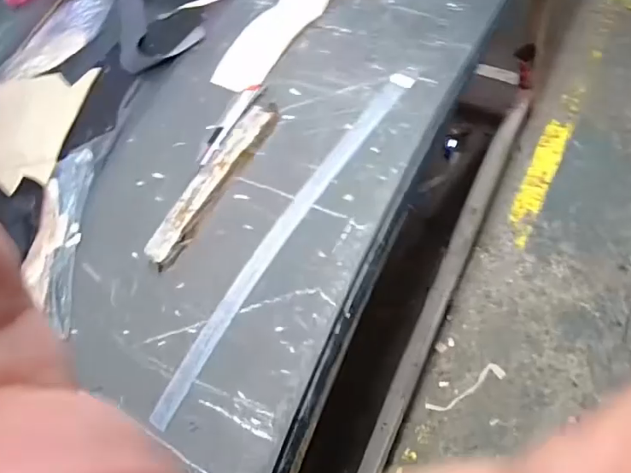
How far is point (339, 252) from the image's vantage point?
65.4 centimetres

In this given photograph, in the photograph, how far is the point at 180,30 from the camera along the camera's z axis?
93.9 cm

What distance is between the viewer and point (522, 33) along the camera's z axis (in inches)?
53.88

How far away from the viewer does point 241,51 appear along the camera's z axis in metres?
0.847

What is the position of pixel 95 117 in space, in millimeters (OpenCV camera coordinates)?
(-436, -228, 933)

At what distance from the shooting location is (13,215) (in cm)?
83.9

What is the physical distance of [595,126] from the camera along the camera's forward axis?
153.7 centimetres

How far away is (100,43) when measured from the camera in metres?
1.042

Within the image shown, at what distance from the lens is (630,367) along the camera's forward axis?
4.044 feet

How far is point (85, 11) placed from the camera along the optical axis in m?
1.099
